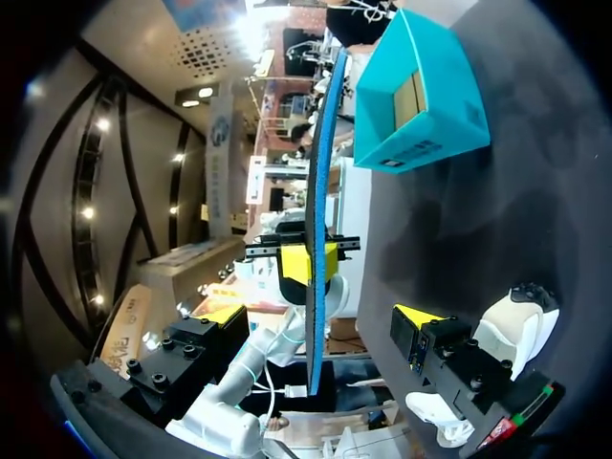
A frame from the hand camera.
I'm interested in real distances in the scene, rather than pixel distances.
direct distance the spot at pixel (459, 127)–the spot at pixel (234, 120) - 6.82 meters
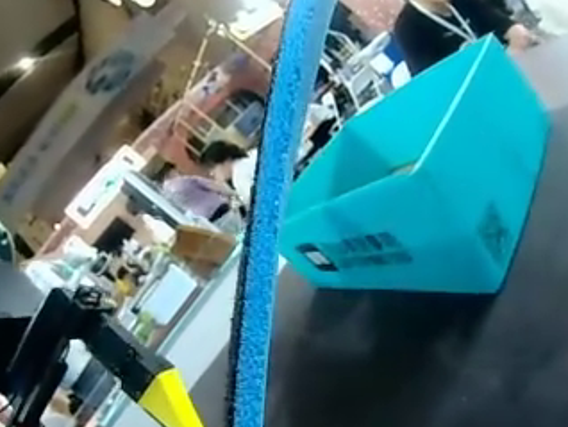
direct distance the spot at pixel (440, 397)–the spot at pixel (95, 84) - 6.97 meters
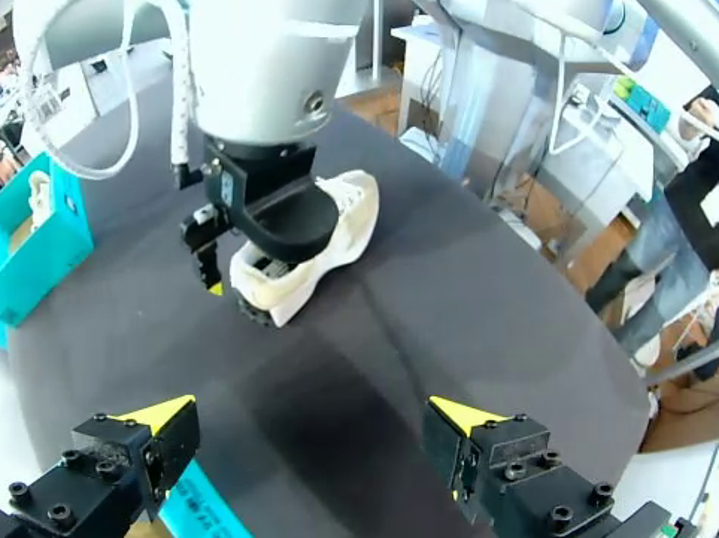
direct distance the spot at pixel (321, 467)–the spot at pixel (281, 207) - 0.32 meters
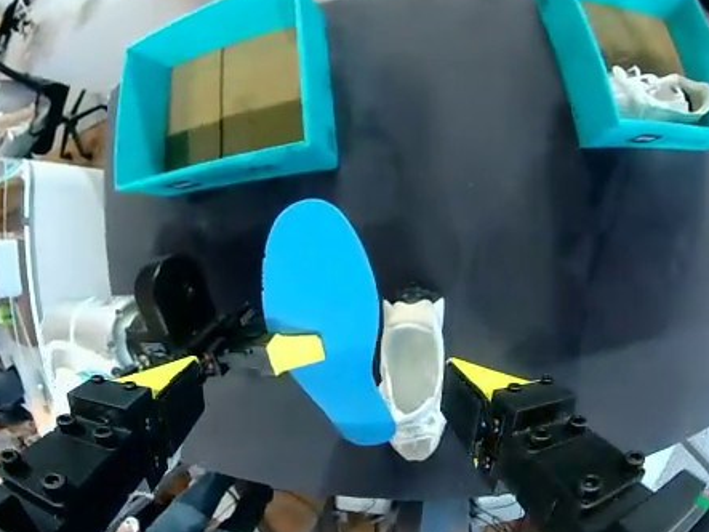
direct distance the spot at pixel (245, 282)–the spot at pixel (541, 52) - 0.67 meters
